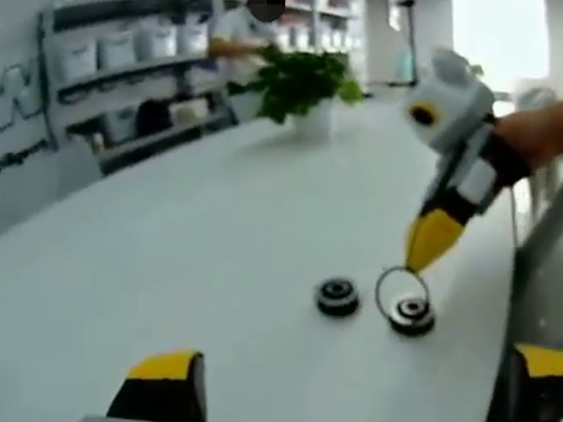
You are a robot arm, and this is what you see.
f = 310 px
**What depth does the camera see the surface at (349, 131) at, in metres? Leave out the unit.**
1.023

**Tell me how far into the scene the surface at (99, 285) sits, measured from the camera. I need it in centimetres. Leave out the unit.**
40.0

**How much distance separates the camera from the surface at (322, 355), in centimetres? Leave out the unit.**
24.9

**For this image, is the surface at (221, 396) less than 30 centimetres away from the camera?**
Yes.

